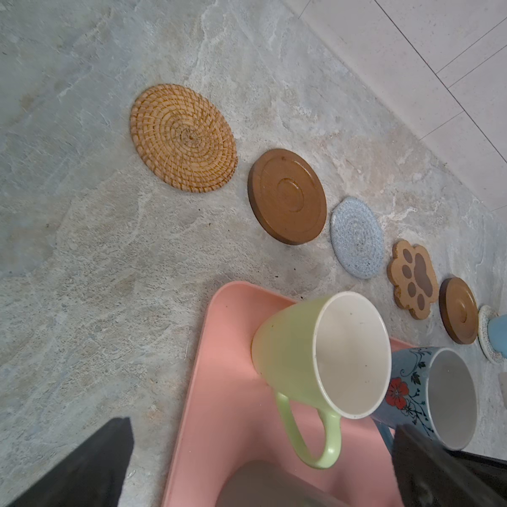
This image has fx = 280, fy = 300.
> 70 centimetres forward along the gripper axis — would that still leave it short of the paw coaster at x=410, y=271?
no
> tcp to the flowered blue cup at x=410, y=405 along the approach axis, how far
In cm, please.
The flowered blue cup at x=410, y=405: 11.6 centimetres.
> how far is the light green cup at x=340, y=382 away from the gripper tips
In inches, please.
6.5 inches away.
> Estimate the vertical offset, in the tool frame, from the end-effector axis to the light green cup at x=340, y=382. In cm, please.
It's 10.2 centimetres down in the gripper's frame.
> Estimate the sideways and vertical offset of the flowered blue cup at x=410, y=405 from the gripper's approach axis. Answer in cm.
Move 13.6 centimetres right and 13.3 centimetres down.
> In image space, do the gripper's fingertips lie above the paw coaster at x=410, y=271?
No.
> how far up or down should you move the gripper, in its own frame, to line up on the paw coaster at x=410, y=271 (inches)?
Go 4.6 inches down.
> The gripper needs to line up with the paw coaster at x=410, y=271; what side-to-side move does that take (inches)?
Roughly 9.2 inches right.
